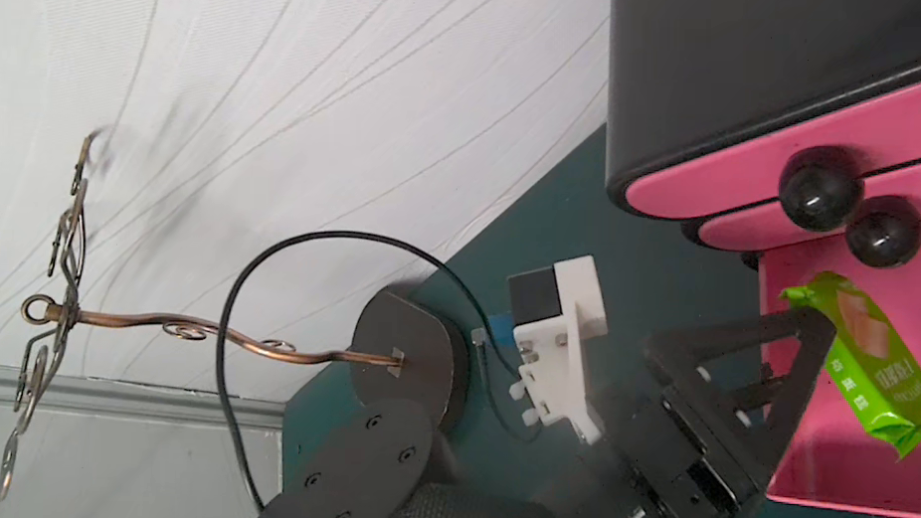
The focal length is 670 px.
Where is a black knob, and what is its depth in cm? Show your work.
Pixel: (823, 184)
Edge pixels: (785, 172), (853, 211)
Apparent span = sqrt((853 - 785)**2 + (211 - 172)**2) = 78 px
Actual span ~ 2.8 cm
Depth = focal length * actual span / apparent span = 670 * 2.8 / 78 = 24.1 cm
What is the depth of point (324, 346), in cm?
85.8
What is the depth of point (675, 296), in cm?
48.4
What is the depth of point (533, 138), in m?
0.625
